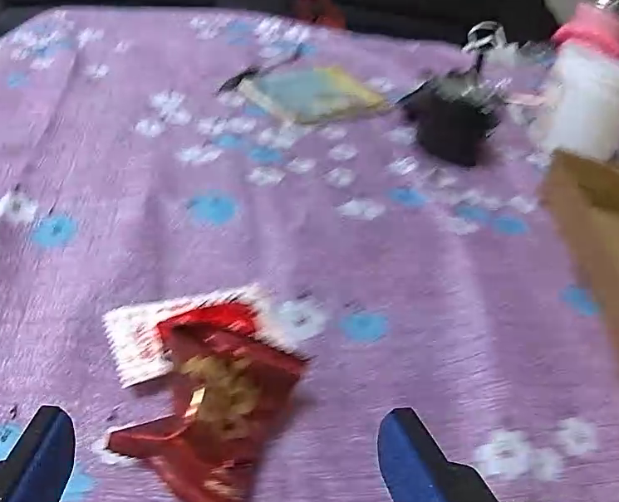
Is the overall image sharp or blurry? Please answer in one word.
Blurry
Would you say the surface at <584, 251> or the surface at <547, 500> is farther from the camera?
surface at <584, 251>
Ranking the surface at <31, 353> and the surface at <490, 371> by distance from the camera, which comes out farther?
surface at <490, 371>
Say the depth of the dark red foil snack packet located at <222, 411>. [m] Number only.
0.157
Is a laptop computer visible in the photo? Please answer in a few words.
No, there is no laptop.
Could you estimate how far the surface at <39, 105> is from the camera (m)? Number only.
0.339
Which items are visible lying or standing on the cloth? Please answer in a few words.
Red foil packet, red-and-white packet, yellow-and-blue flat item, black object, white container, brown box
